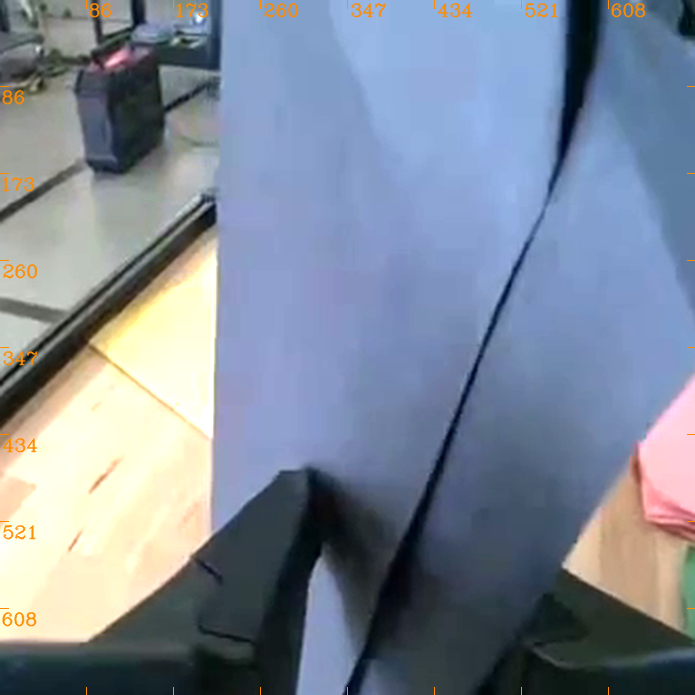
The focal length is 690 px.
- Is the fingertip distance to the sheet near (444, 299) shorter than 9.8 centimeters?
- Yes.
